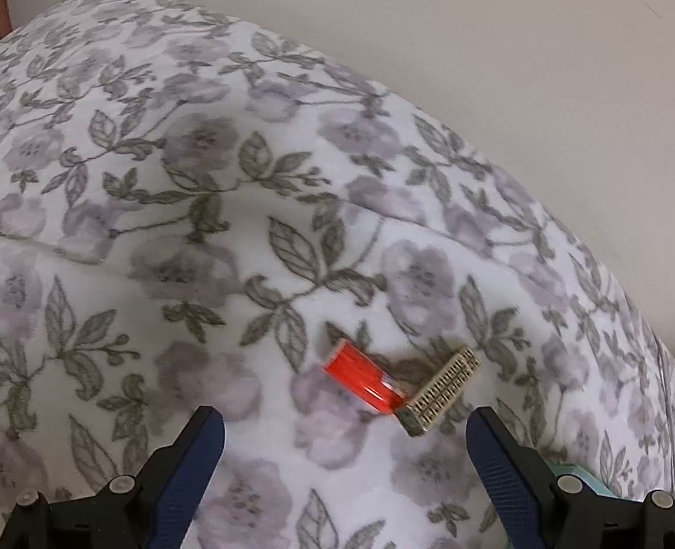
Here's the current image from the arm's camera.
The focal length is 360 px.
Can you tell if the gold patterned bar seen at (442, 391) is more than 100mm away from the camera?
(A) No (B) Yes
(B) Yes
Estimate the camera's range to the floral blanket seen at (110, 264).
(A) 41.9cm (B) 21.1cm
(B) 21.1cm
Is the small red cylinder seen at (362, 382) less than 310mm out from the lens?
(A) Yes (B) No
(A) Yes
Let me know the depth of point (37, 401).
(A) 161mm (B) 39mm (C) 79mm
(A) 161mm
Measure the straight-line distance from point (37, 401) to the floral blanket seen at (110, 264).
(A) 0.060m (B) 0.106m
(B) 0.106m
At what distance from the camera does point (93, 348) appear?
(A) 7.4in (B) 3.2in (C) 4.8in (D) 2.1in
(A) 7.4in
